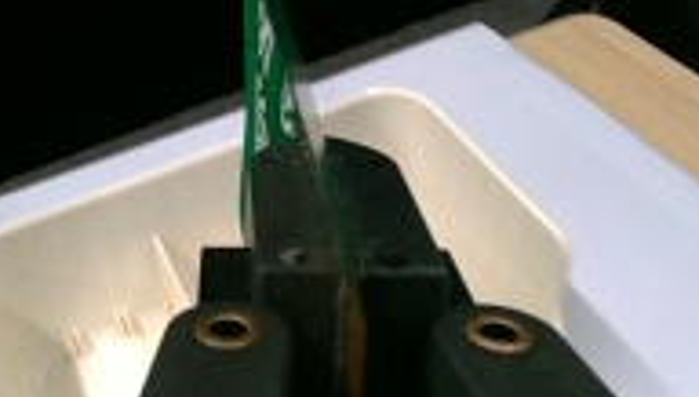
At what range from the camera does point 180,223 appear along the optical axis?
1.225 ft

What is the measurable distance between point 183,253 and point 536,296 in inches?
6.43

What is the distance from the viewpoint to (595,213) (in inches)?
18.24

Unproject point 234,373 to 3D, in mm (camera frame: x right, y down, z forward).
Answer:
(-10, 14, 65)

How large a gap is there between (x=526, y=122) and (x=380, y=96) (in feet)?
0.525

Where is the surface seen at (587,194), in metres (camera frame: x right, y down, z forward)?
(0.132, -0.003, 0.472)

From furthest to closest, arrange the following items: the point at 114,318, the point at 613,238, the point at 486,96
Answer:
the point at 486,96
the point at 613,238
the point at 114,318

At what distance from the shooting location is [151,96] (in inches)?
44.74

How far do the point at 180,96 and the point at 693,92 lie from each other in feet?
2.515

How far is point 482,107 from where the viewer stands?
529 mm

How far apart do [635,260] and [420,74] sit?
0.632 feet

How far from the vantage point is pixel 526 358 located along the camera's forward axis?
70 millimetres

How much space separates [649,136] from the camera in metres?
0.544

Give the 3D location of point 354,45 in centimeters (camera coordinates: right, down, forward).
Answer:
(0.6, -25.3, 130.7)

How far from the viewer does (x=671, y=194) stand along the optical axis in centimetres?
47.2

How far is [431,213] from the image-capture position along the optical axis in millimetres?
411

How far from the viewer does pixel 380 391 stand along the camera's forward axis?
0.080 meters

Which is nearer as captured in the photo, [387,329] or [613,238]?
[387,329]

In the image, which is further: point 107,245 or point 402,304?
point 107,245

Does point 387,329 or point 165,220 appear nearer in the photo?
point 387,329

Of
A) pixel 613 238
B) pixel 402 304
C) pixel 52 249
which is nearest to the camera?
pixel 402 304

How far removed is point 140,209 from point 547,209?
23.3 centimetres

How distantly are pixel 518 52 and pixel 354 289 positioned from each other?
51.9 centimetres
